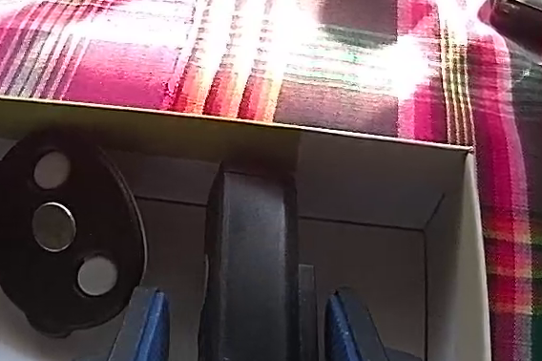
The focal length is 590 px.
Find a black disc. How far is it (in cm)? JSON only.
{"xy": [62, 230], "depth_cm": 11.9}
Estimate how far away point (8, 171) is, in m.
0.13
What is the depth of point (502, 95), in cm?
17.7
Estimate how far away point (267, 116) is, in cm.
17.1
